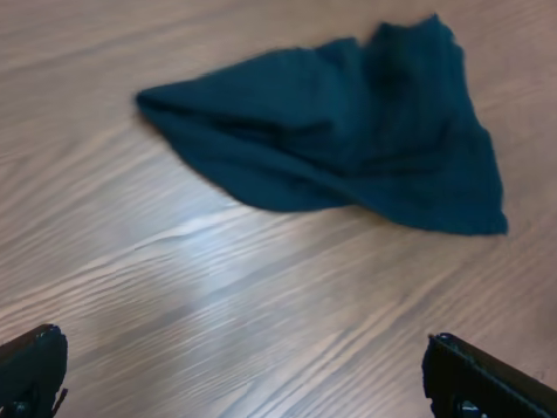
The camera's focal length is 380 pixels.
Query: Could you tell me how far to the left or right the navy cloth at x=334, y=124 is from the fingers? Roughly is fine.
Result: 9 cm right
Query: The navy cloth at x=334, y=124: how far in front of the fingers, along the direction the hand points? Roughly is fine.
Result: 34 cm
